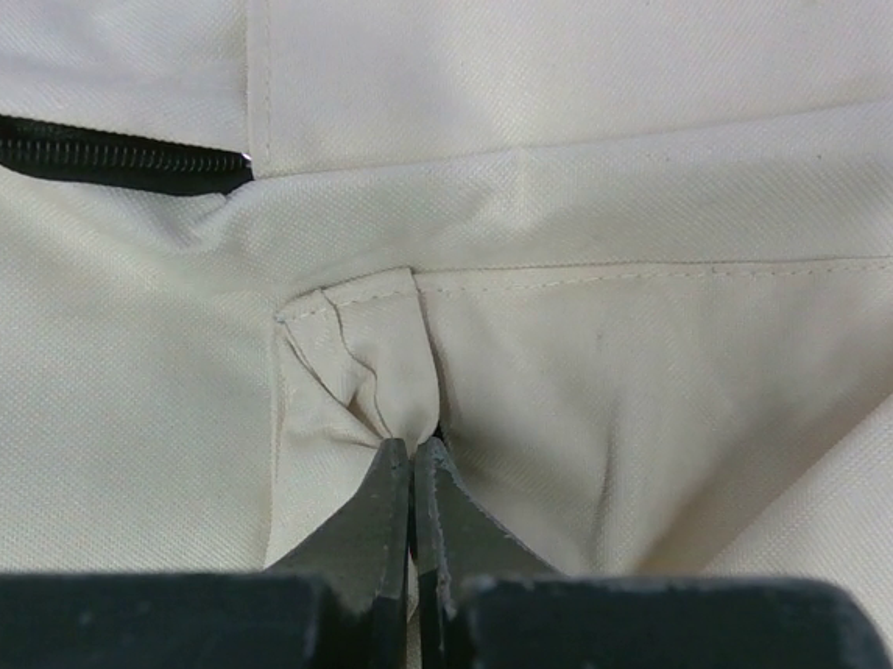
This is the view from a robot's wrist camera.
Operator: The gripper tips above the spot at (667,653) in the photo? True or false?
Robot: True.
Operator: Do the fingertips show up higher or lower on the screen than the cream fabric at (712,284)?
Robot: Lower.
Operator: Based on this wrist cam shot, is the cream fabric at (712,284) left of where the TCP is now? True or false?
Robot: False.
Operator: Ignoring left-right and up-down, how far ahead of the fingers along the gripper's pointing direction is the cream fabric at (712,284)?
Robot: ~1.1 in.
